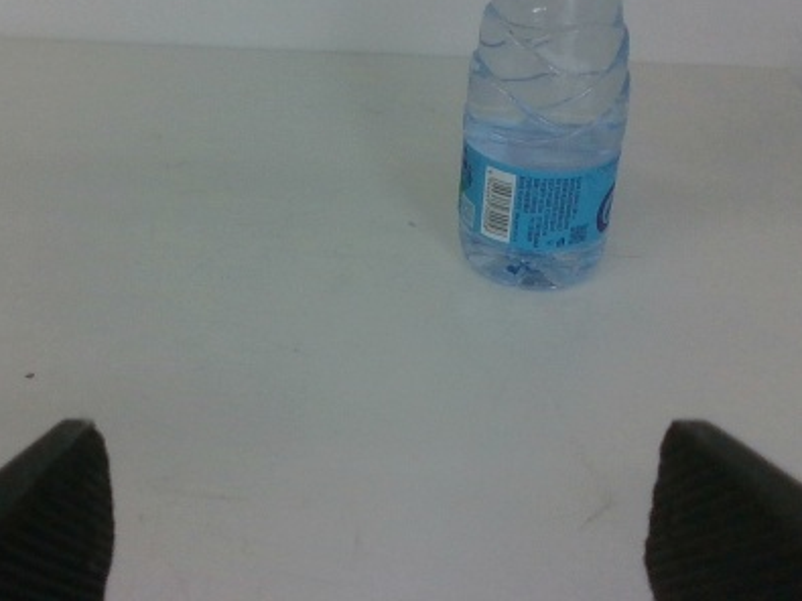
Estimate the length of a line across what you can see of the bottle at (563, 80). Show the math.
Actual span ≈ 5.8 cm
Edge pixels: (472, 68), (627, 89)
Span in the image = √((627 − 472)² + (89 − 68)²) = 156 px
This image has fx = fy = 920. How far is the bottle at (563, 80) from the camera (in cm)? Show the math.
Depth = focal length × actual span ÷ span in the image = 920 × 5.8 ÷ 156 = 34.2 cm
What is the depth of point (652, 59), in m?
0.617
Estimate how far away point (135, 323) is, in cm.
38.0
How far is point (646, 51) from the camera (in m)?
0.615
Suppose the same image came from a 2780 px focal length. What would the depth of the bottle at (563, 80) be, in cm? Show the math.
Depth = focal length × actual span ÷ span in the image = 2780 × 5.8 ÷ 156 = 103.4 cm
